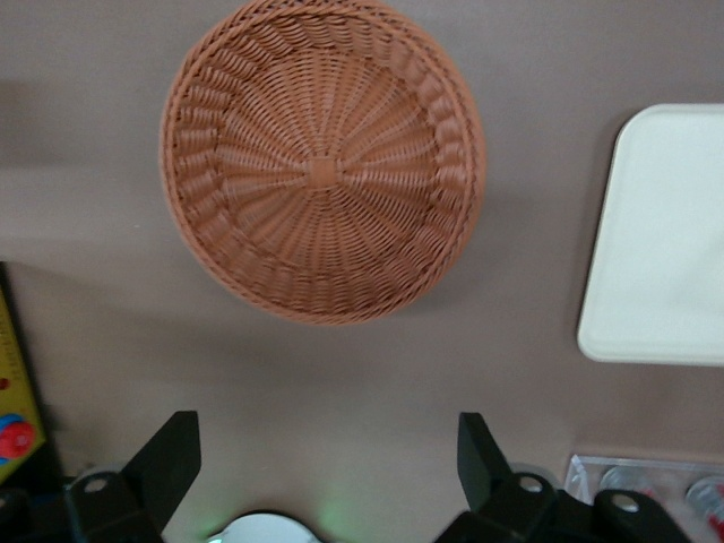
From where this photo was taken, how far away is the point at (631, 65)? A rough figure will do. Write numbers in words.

Thirty-nine centimetres

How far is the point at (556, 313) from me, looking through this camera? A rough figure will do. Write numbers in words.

Forty-eight centimetres

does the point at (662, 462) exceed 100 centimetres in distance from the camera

Nope

